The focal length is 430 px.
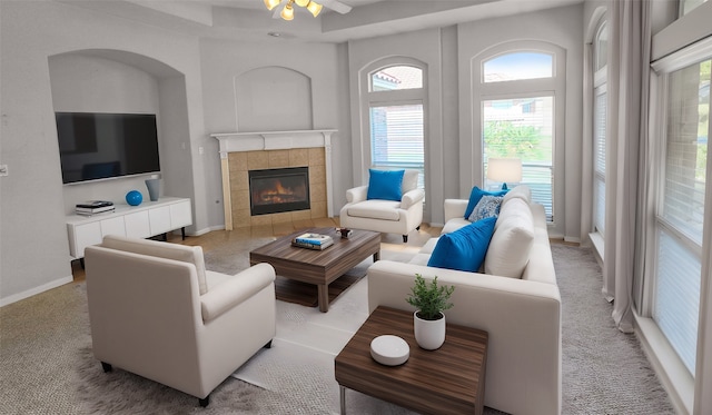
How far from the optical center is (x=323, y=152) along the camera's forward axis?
23.6 ft

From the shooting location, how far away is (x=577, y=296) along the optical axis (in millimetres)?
3688

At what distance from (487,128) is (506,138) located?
0.29 meters

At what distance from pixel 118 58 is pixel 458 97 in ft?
14.7

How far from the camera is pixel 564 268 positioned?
4.39 m

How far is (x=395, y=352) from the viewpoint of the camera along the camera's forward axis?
6.42ft

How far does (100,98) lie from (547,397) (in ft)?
19.1

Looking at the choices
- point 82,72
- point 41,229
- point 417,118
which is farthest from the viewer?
point 417,118

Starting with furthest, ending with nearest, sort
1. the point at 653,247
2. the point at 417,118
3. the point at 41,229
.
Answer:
the point at 417,118 → the point at 41,229 → the point at 653,247

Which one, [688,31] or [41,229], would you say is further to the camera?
[41,229]

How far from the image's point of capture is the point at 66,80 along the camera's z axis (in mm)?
5090

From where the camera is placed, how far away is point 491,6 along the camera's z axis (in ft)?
16.9

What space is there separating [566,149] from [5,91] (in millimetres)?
5982

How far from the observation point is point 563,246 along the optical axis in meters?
5.21

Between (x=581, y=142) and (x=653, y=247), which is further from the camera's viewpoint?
(x=581, y=142)

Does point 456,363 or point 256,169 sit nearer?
point 456,363

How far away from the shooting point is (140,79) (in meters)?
5.99

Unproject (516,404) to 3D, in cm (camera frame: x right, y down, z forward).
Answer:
(80, 98, 216)

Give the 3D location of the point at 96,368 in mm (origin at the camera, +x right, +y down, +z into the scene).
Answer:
(-1670, 1037, 2789)

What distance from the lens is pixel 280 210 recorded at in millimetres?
7070

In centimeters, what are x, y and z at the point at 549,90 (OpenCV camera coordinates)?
(243, -147, 545)

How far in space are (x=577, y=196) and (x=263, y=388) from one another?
4575 mm

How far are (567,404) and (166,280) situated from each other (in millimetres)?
2216
